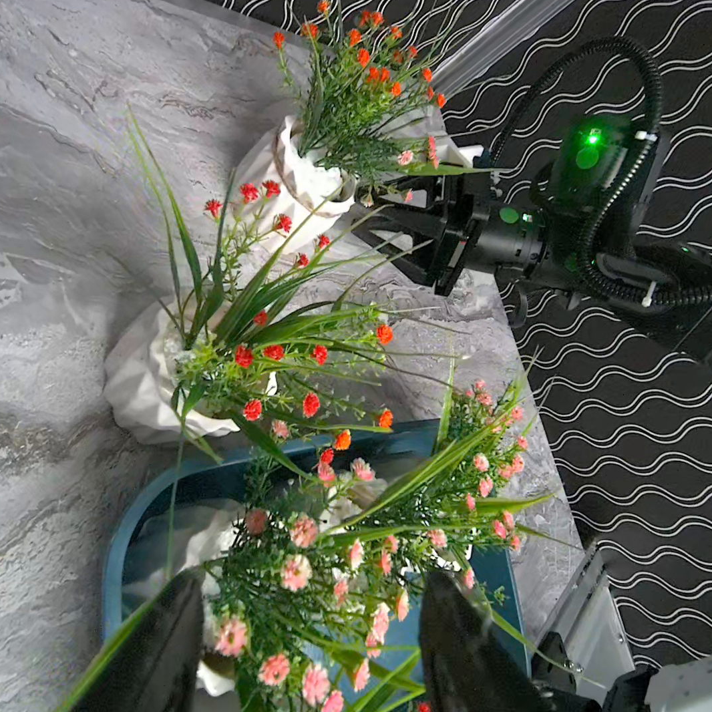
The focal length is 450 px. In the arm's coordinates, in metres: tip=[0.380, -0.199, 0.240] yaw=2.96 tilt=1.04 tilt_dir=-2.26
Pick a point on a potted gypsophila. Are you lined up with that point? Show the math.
Potted gypsophila: at (334, 148)
Going straight down, the gripper lands at: (100, 572)
Gap right in the picture ≈ 0.114 m
Gap up in the picture ≈ 0.276 m
Picture right, in the arm's axes = (cos(yaw), sin(yaw)) = (cos(2.96), sin(2.96)) = (-0.984, 0.181)
Picture up, in the arm's axes = (-sin(yaw), cos(yaw)) = (-0.181, -0.984)
Move = gap right × picture right + gap up × picture up = 0.114 × (-0.984, 0.181) + 0.276 × (-0.181, -0.984) = (-0.162, -0.251) m
Goal = tip + move = (0.380, -0.199) + (-0.162, -0.251) = (0.218, -0.450) m
Length of the move = √((-0.162)² + (-0.251)²) = 0.299 m
Lined up (within 0.02 m)? 0.299 ≥ 0.02, so no
